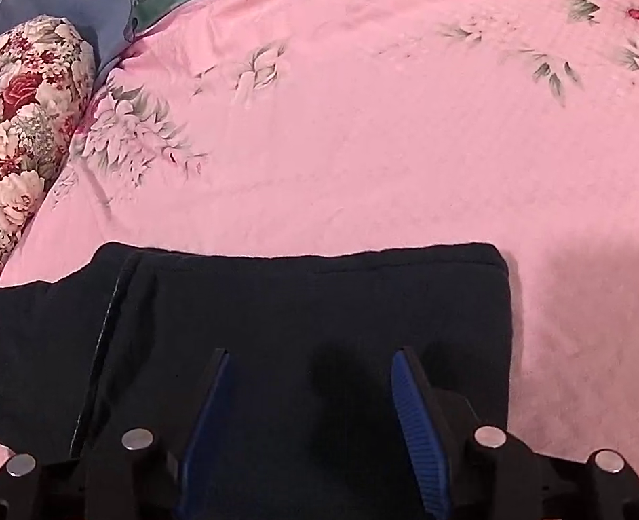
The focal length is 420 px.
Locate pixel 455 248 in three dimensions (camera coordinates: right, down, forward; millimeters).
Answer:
(53, -4, 158)

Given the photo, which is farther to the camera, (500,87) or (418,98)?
(418,98)

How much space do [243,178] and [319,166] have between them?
0.060 metres

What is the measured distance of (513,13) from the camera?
246mm

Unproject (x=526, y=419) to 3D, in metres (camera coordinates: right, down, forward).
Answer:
(0.078, 0.061, 0.135)

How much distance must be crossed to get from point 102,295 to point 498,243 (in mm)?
228

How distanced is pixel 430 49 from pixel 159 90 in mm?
303

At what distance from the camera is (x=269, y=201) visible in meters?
0.262

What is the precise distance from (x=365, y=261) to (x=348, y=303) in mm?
19

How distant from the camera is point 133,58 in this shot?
1.627ft

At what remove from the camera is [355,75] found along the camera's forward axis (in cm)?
28.4

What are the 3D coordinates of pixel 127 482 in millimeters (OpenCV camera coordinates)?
(-34, 40, 61)

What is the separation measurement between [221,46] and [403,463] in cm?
40.9

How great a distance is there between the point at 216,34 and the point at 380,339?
382mm

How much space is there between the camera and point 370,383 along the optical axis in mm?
146

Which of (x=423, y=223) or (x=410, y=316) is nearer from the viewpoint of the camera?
(x=410, y=316)

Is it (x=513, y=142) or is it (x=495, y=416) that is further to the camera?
(x=513, y=142)

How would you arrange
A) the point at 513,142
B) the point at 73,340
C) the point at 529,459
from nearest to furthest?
the point at 529,459 → the point at 513,142 → the point at 73,340

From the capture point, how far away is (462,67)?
0.244 meters

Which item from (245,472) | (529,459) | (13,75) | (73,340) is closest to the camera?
(529,459)

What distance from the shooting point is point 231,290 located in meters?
0.190

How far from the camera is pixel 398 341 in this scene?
0.489 ft

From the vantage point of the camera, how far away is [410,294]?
15.5 cm
